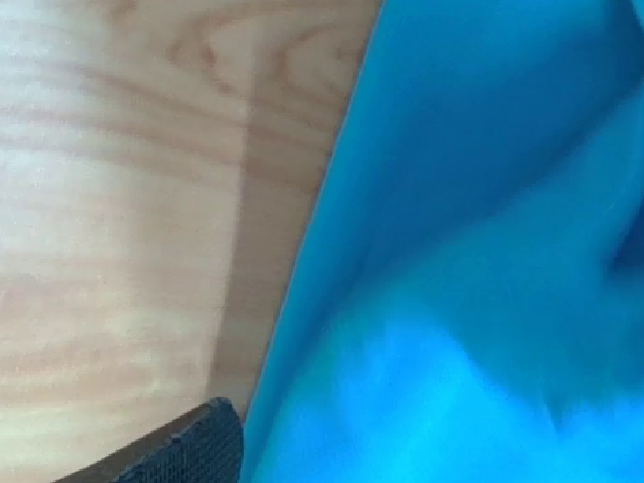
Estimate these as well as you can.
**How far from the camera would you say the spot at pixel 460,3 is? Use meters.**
0.194

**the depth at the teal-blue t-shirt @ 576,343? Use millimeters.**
211

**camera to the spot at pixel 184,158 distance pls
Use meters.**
0.202

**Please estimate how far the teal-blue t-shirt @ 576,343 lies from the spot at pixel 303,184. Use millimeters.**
76

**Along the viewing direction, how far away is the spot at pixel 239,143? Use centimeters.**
20.2

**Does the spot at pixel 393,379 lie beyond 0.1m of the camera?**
Yes

